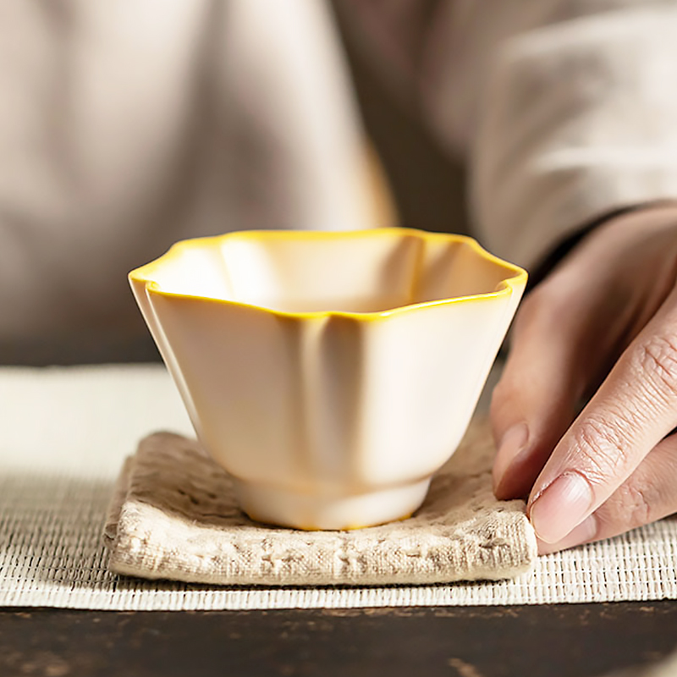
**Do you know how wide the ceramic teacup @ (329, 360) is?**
approx. 6 cm

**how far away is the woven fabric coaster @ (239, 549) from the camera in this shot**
approx. 24 cm

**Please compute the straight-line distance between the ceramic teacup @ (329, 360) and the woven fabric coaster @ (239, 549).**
approx. 4 cm

